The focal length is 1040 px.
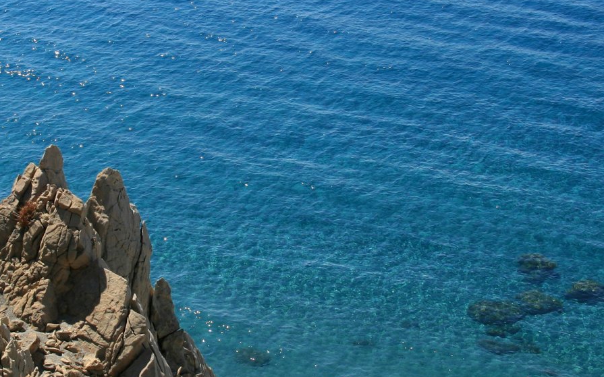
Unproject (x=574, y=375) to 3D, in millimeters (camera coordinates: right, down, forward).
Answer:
(12775, 8812, 51232)

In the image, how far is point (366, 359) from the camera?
50704mm

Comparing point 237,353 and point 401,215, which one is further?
point 401,215

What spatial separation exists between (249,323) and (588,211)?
22199mm

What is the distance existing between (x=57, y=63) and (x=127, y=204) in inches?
1565

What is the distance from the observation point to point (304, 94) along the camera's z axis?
70220mm

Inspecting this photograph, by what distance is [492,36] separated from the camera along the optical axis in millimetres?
78515

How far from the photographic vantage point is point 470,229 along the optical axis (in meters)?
60.0

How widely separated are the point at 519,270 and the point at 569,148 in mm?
12921

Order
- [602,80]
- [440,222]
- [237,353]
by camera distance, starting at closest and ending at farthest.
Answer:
[237,353] < [440,222] < [602,80]

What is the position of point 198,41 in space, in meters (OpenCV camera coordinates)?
(-7.50, -10.71, 74.84)

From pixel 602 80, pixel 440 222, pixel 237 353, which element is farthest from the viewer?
pixel 602 80

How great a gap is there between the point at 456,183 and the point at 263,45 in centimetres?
1973

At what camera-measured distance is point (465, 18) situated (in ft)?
264

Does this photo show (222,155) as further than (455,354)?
Yes

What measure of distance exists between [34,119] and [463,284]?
2799 cm

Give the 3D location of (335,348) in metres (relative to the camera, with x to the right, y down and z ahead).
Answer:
(1.55, 7.72, 51.16)

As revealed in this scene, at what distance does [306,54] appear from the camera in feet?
245

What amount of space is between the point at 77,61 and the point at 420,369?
3369 centimetres

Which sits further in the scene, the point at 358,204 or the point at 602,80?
the point at 602,80

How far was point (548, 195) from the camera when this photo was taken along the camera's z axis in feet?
207

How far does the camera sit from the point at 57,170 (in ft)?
102

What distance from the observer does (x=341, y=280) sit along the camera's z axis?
183 ft
